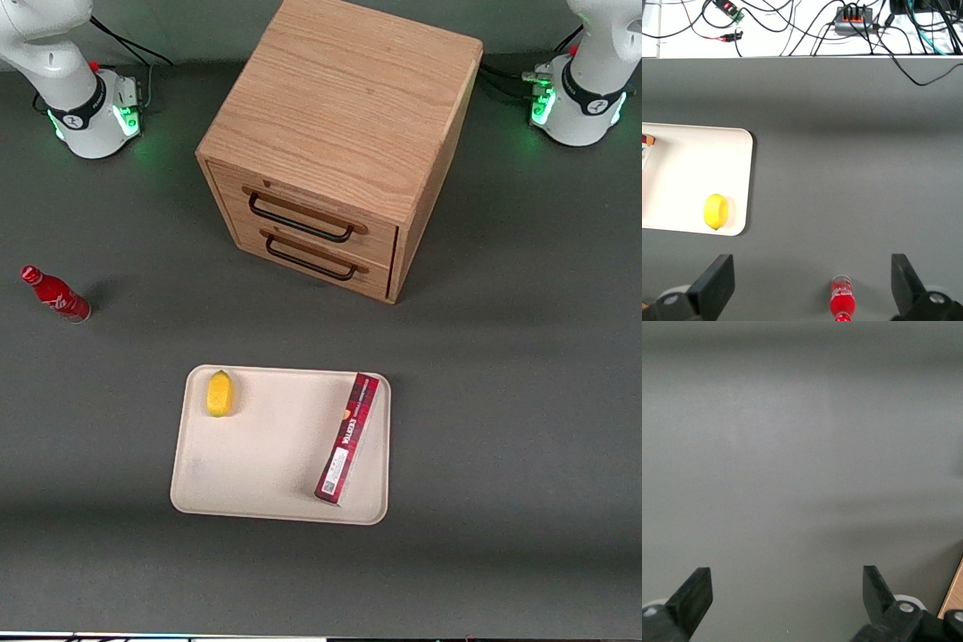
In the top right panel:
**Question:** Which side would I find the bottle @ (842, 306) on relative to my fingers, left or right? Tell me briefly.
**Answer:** Right for the bottle @ (842, 306).

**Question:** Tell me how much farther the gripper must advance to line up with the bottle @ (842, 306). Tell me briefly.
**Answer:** About 30.8 centimetres, forward only.

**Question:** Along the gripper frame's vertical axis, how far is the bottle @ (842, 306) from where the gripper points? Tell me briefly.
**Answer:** Estimate: 24.5 centimetres down.

